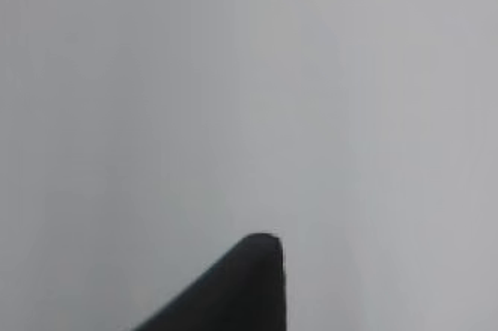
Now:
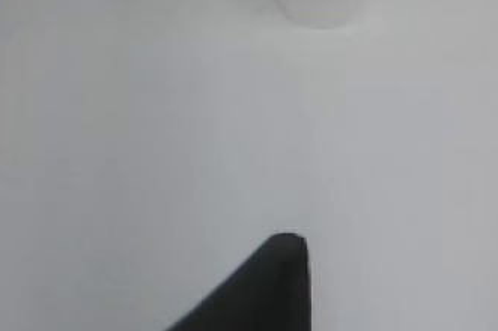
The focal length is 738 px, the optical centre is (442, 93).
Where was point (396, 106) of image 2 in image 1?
[417, 12]
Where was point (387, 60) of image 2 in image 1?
out of view
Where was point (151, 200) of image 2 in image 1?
[155, 93]
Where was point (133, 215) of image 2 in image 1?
[136, 108]
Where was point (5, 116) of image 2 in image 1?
out of view
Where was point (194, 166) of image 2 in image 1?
[202, 60]
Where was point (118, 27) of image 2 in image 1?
out of view
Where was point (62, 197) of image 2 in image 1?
[63, 83]
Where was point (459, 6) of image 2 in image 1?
out of view
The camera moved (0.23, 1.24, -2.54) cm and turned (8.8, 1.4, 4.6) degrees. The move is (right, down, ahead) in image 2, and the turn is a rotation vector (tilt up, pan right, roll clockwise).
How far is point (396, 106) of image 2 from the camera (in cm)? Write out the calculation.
Match in image 1: (417, 12)
Lens distortion: small
Without the rotation = (417, 12) rotated by (-8.8, -1.4, -4.6) degrees = (397, 129)
Disparity in y = 129 − 106 = 23 px
Pixels from centre = 129 − 93 = 36 px
Depth = (focal length × move down − pixels from centre × move ahead) / disparity = (738 × 1.24 − 36 × (-2.54)) / 23 = (915.12 − (-91.44)) / 23 = 1006.56 / 23 = 43.8 cm
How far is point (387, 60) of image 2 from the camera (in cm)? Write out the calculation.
Match in image 1: out of view, so can't triangulate
Estimated depth ≈ 45.6 cm
